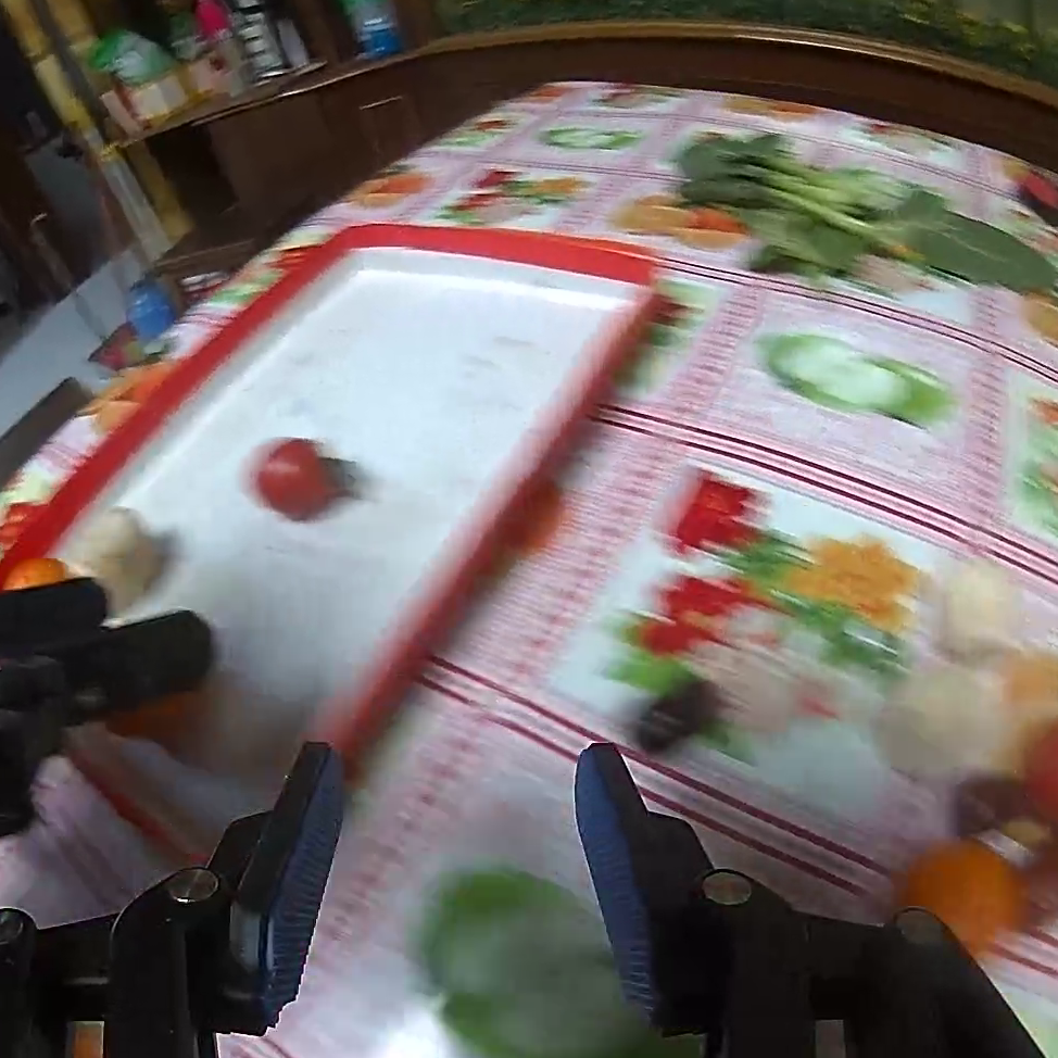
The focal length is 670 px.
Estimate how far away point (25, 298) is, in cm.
297.5
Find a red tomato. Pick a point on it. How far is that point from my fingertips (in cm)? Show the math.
Where the fingertips would meet: at (456, 771), depth ~ 12.9 cm
Red tomato: at (296, 483), depth ~ 23.7 cm
Ahead = object depth - fingertip depth = 23.7 - 12.9 = 10.8 cm
Right of the fingertips ~ -5.7 cm
Down from the fingertips ~ -7.4 cm
Total distance = sqrt(ahead**2 + right**2 + down**2) = sqrt(10.8**2 + (-5.7)**2 + (-7.4)**2) = 14.3 cm
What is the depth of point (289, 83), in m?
1.182
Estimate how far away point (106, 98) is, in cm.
135.0
